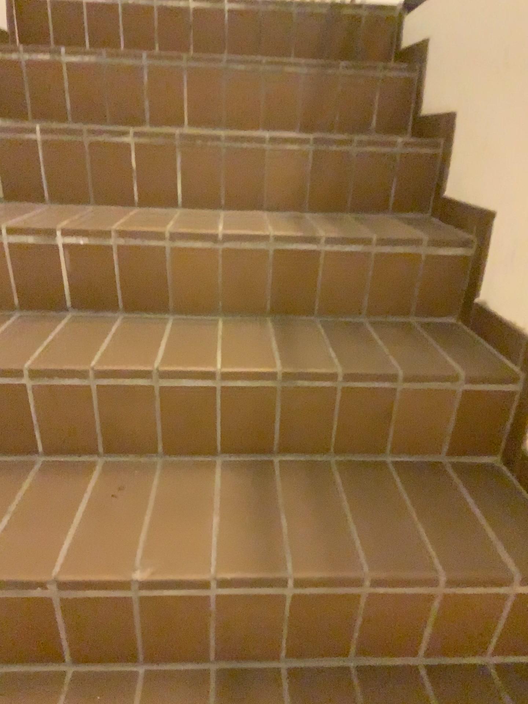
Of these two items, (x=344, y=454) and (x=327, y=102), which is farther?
(x=327, y=102)

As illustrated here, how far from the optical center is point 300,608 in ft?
2.73

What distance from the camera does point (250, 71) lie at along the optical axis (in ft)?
5.17

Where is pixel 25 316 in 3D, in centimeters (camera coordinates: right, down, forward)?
(-48, -6, 116)

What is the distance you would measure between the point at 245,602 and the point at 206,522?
0.42 feet

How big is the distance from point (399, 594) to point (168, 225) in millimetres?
784

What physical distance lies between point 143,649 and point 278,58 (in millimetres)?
1495

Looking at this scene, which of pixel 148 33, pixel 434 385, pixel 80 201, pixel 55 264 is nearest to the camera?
pixel 434 385

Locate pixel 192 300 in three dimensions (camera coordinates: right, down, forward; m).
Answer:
(-0.15, -0.09, 1.21)

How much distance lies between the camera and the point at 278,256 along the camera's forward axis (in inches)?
46.5

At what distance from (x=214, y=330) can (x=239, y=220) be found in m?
0.25

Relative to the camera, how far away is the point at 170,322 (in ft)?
3.88

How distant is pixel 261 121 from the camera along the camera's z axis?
5.15 feet

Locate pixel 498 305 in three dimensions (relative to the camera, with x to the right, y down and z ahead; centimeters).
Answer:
(44, -7, 110)

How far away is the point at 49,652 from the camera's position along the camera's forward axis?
2.74 ft

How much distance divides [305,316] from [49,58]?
992mm

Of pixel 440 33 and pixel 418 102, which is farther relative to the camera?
pixel 418 102

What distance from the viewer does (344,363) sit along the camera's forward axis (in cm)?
101

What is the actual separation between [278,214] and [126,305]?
39cm

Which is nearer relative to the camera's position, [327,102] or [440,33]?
[440,33]

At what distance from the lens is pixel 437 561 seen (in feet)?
2.68

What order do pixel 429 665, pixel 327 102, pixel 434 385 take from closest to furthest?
pixel 429 665 < pixel 434 385 < pixel 327 102

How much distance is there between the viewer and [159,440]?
103cm
